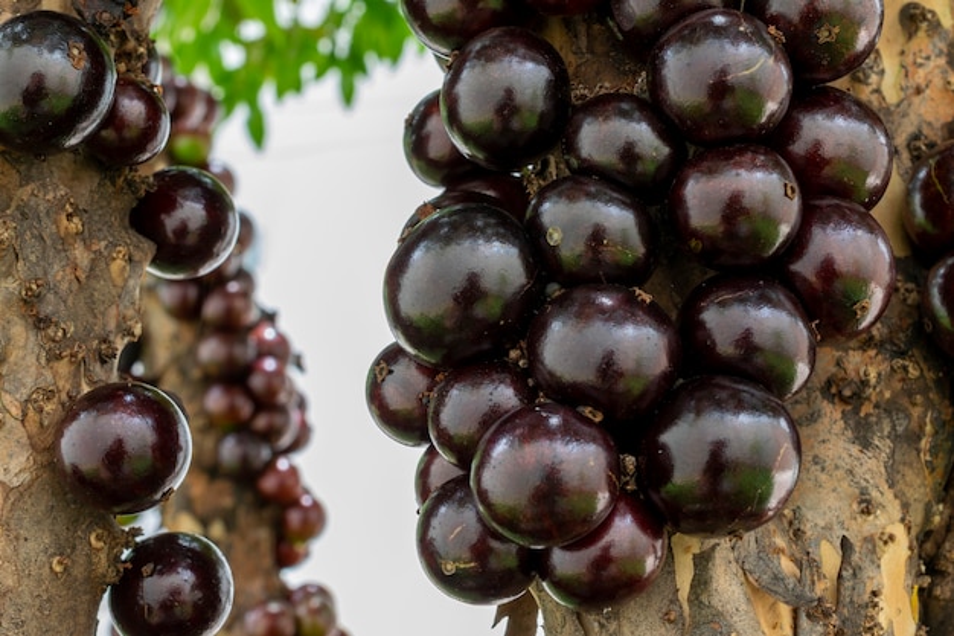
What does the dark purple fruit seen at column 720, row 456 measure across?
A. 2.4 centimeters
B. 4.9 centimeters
A
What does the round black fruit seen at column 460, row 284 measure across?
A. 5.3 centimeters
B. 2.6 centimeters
B
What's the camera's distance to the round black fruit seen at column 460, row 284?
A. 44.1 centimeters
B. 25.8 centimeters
B
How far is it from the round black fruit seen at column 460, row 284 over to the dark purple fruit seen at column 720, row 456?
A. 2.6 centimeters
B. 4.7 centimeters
B
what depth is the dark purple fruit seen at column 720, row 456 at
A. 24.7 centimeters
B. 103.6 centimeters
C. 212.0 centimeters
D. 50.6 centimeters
A
